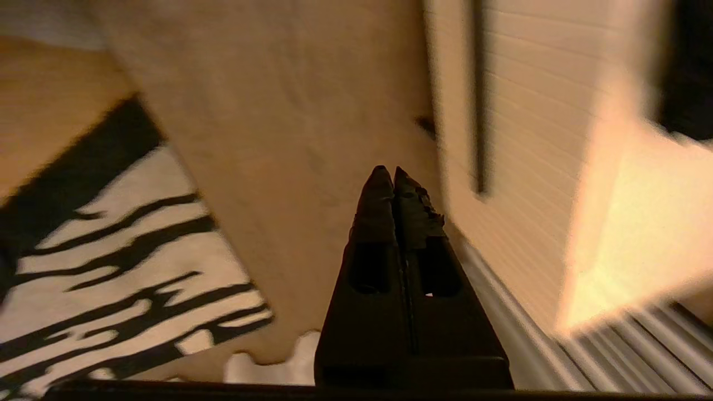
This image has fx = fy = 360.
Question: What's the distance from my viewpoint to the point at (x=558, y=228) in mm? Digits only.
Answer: 322

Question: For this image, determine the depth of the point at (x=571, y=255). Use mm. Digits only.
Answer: 318

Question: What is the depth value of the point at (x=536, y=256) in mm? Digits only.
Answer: 374

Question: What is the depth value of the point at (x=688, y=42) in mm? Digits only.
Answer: 184

